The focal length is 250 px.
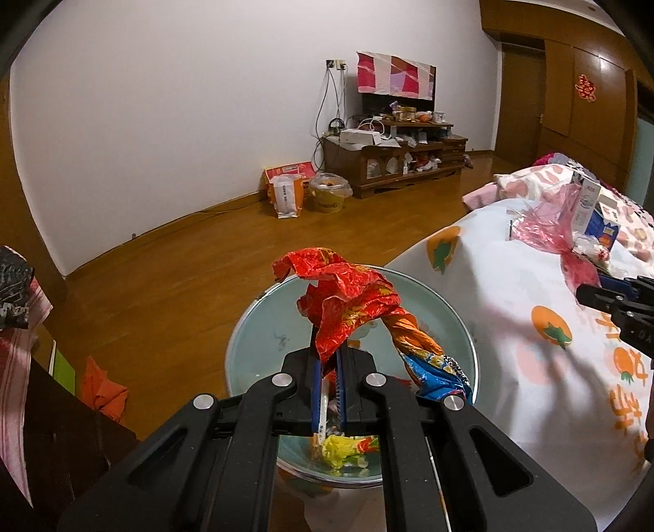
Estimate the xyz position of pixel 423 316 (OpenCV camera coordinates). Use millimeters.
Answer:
(107, 53, 262)

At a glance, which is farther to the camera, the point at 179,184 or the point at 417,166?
the point at 417,166

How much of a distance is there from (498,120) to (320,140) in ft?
11.346

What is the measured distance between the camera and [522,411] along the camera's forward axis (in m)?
0.126

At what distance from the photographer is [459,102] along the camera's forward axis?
2.369 meters

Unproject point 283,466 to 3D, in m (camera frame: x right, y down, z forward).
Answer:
(-0.029, 0.130, 0.127)

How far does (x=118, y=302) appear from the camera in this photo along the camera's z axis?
1072mm

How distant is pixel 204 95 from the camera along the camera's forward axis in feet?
4.032

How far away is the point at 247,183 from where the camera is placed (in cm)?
178.0

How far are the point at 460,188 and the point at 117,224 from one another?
2.865 m

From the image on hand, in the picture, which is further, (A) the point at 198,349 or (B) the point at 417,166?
(B) the point at 417,166

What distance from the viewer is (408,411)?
0.205 feet

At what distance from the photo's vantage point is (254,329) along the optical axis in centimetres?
24.1

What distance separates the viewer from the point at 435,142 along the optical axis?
1942 millimetres

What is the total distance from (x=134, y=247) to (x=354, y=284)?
1.977 meters

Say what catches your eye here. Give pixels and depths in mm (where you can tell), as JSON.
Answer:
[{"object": "pale blue bin", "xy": [261, 327], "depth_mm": 254}, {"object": "pink wrapper", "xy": [547, 220]}]

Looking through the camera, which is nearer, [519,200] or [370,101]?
[519,200]

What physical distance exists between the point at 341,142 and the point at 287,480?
6.087ft
